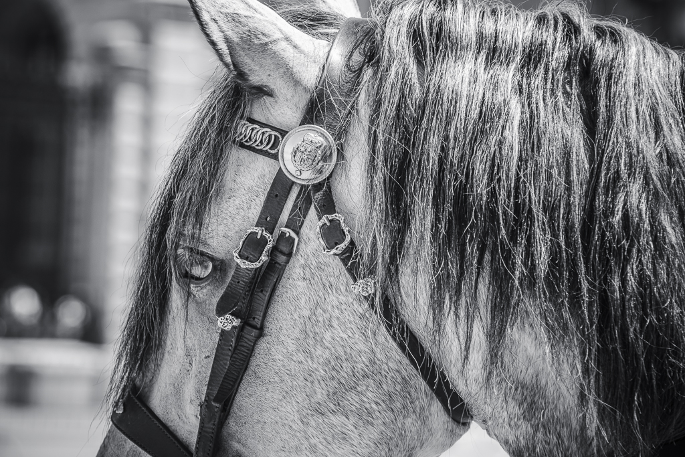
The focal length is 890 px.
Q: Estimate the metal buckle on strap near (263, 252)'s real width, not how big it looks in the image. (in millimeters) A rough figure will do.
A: 33 mm.
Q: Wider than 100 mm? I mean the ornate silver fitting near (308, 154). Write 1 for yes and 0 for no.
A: 0
